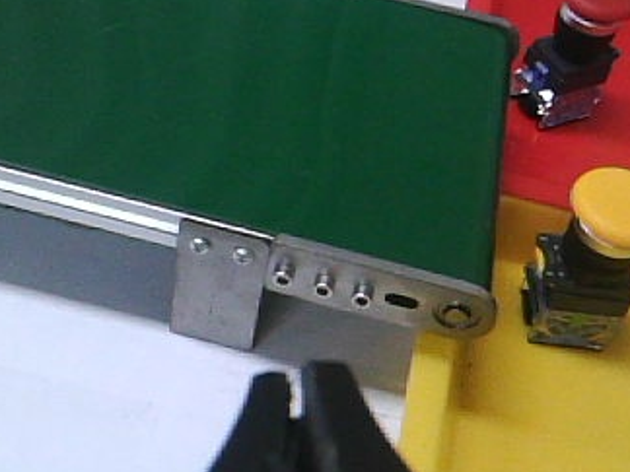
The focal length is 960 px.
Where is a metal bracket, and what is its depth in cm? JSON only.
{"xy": [220, 261], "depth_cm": 34.0}
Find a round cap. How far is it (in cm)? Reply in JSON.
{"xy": [623, 208], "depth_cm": 34.9}
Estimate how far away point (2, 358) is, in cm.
36.2
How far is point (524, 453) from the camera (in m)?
0.362
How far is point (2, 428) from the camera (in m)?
0.343
